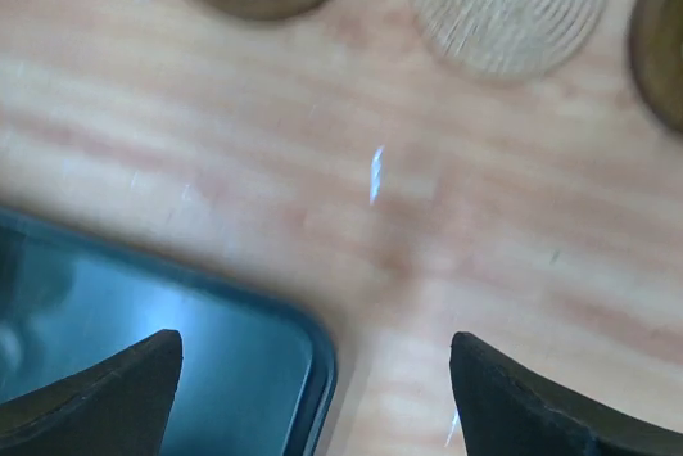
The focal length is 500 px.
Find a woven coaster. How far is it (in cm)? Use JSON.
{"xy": [506, 26], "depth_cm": 25.2}
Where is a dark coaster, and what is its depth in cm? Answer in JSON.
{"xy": [668, 84], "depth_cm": 24.7}
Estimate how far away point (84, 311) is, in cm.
28.6
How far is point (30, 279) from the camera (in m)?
0.285
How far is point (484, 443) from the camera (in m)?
0.117
